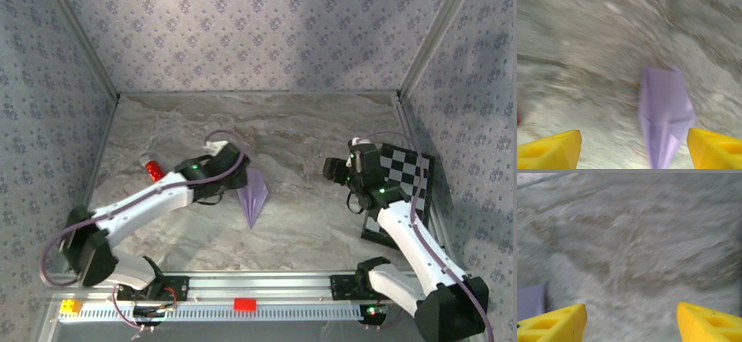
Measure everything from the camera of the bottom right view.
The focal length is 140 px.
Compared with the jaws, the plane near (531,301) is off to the left.
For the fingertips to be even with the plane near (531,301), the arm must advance 16.9 cm.
